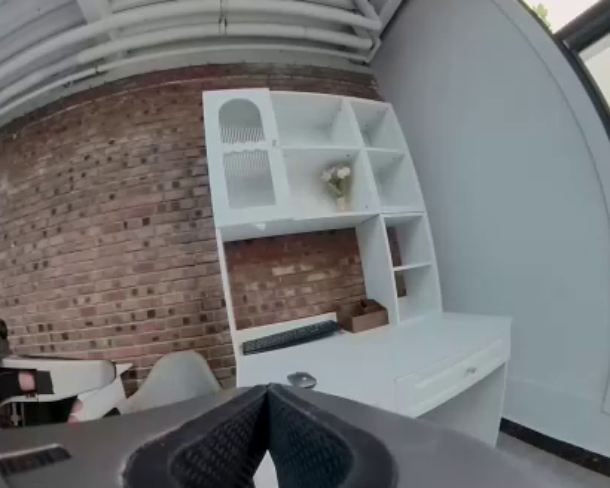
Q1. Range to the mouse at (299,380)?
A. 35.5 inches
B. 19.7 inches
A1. B. 19.7 inches

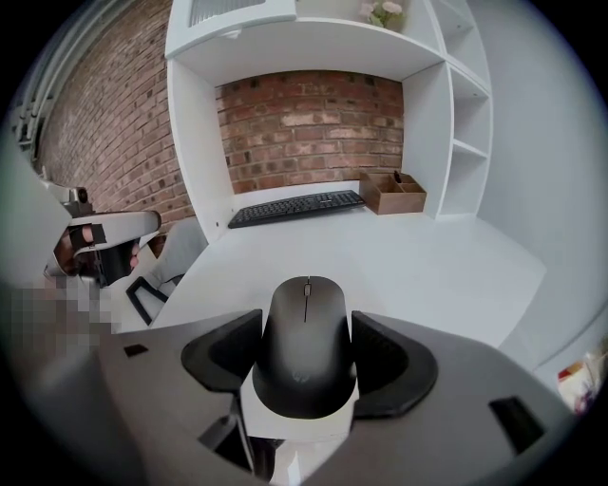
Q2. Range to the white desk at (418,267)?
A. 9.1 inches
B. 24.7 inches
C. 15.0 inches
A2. A. 9.1 inches

